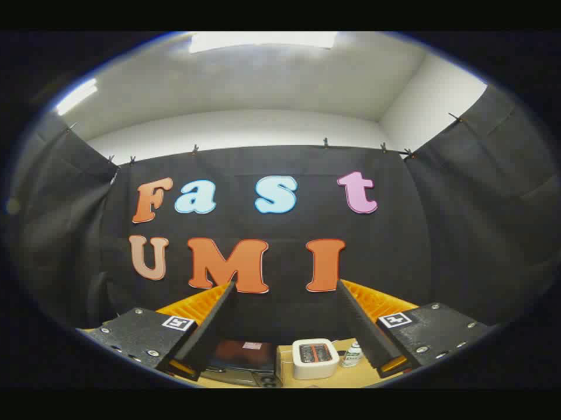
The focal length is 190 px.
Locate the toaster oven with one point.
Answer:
(241, 361)

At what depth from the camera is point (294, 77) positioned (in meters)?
1.507

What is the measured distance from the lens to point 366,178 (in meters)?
0.941

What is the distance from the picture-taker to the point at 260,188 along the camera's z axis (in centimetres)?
90.6

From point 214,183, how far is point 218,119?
1424 millimetres

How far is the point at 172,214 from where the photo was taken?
0.863 metres

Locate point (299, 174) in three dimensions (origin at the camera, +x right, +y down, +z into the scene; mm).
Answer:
(94, -208, 943)

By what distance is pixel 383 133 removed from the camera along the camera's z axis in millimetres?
1945

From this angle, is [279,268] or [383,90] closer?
[279,268]

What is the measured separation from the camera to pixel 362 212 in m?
0.861

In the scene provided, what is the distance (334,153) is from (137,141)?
2.286 m

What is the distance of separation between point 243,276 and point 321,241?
37.5cm

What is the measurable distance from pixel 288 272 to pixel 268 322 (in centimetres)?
27.3

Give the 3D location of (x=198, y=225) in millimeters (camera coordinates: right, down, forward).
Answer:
(-386, 80, 839)

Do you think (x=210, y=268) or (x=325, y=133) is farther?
(x=325, y=133)

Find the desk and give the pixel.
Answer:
(336, 380)

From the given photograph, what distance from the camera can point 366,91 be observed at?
159.4 centimetres

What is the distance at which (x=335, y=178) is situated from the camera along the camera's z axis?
3.063ft

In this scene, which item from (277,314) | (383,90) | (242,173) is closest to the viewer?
(277,314)
